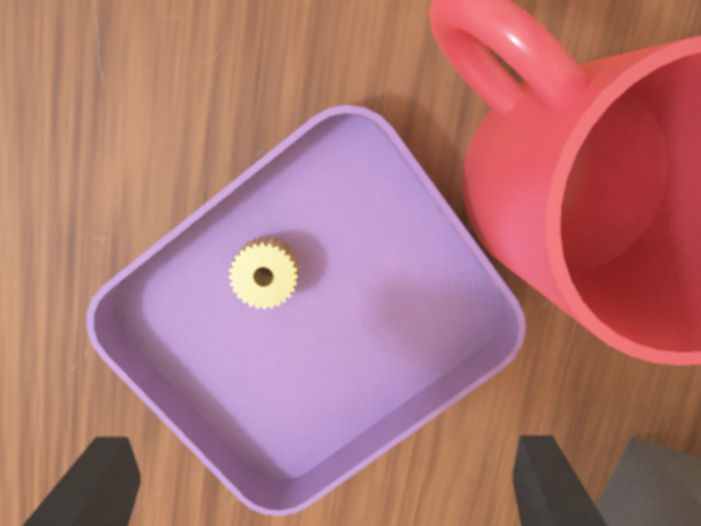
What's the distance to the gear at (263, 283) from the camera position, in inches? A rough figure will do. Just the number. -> 7
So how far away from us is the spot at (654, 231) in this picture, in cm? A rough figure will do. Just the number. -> 20
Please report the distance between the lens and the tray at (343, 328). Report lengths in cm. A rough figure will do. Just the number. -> 20
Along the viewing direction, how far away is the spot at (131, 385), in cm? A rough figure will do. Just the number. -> 19
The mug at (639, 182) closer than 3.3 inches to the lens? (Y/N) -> N
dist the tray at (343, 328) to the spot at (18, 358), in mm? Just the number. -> 113
